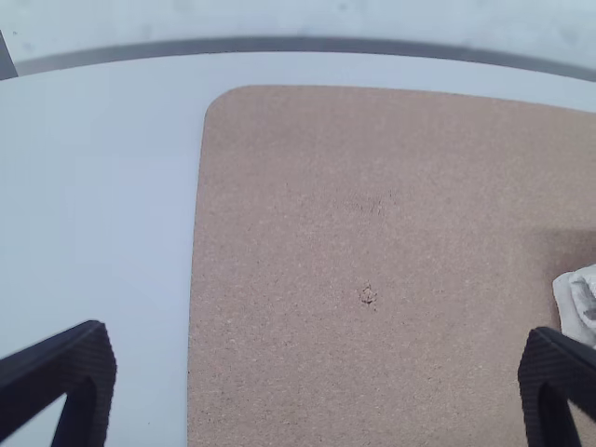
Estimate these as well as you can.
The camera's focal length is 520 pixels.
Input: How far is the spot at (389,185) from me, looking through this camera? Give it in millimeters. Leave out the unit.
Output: 390
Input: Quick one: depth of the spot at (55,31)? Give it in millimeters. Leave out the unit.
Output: 437
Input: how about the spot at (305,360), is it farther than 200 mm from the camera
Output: yes
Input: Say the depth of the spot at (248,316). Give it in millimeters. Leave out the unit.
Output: 334
